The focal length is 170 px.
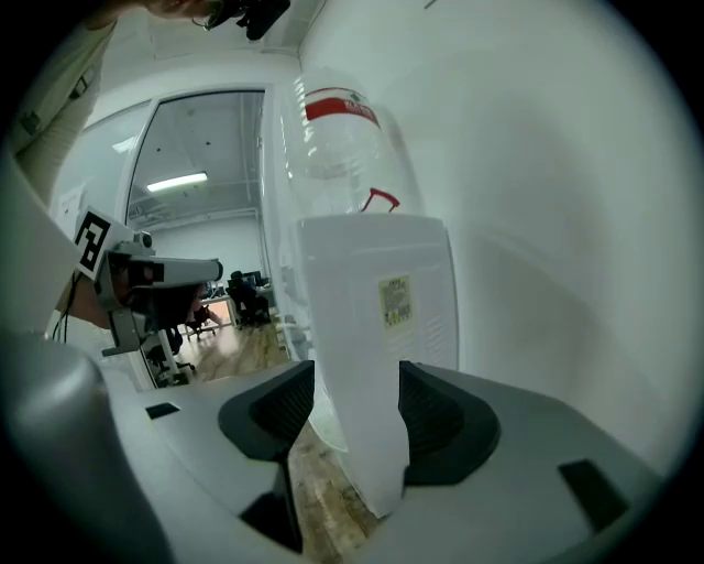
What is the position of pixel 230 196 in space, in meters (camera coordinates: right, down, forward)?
(-2.934, -2.092, 3.210)

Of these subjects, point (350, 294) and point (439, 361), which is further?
point (439, 361)

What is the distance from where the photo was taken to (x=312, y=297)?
188mm

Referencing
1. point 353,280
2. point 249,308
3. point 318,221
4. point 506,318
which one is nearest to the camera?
point 318,221

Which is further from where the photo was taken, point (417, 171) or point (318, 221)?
point (417, 171)

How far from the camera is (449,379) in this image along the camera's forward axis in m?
0.063

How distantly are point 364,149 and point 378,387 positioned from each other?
44.2 cm

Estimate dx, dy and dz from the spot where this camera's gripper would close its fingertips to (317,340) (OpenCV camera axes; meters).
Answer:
(-0.035, 0.015, 0.084)

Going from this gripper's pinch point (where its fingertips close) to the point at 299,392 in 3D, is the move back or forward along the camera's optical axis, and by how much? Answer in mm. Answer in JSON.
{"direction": "back", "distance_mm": 30}

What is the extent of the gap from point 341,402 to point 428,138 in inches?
20.57

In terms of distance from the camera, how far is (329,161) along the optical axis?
300mm

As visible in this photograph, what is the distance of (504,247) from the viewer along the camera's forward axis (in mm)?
223

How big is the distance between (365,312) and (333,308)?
1.78 inches

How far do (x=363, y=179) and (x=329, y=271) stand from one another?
0.236m

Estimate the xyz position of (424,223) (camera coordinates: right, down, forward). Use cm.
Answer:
(12.6, -10.8, 27.3)

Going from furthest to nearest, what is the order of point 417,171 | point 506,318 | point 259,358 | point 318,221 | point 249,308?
point 249,308, point 259,358, point 417,171, point 506,318, point 318,221

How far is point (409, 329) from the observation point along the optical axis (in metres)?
0.256

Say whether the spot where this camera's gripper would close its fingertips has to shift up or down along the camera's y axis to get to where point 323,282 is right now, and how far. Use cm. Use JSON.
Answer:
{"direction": "up", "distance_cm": 5.5}

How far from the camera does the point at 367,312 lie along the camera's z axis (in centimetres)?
22.0

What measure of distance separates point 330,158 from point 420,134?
0.216 meters

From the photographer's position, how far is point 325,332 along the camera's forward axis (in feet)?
0.640

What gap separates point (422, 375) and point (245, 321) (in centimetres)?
417.2

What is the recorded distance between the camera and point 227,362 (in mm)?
1615

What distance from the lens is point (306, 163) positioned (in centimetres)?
32.2

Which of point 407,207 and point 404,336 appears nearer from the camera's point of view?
point 404,336

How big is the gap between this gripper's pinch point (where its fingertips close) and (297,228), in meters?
0.149

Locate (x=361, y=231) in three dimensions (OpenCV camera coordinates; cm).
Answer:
(1.1, -6.9, 21.4)
